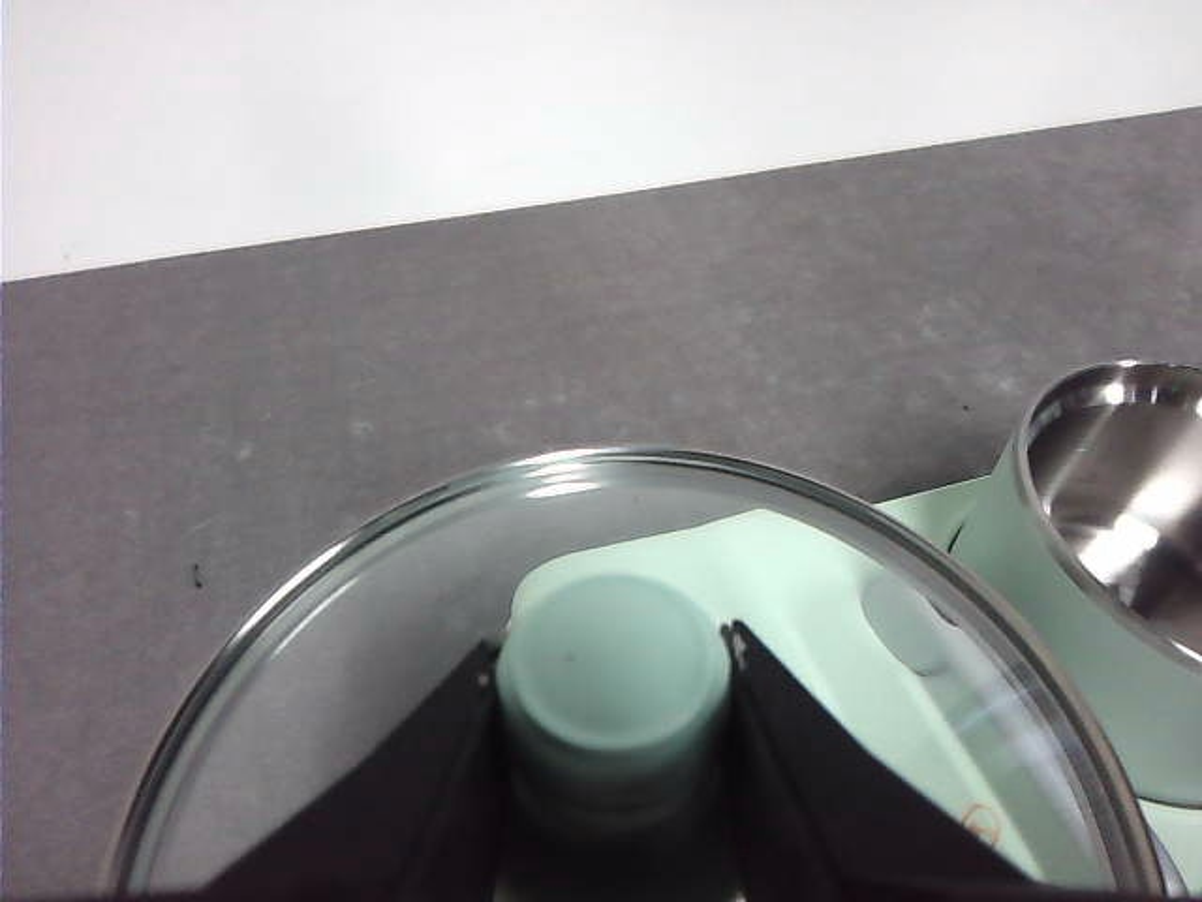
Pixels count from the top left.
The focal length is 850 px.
Q: If the arm is centered on the lid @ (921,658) and needs to be centered on the mint-green knob, does it move right or left in the camera view?
A: left
Q: Which direction, left or right, would a camera pan that heads away from the lid?
A: left
Q: If a depth image from this camera shows near things brighter, would the lid appear brighter than the mint-green knob?
A: no
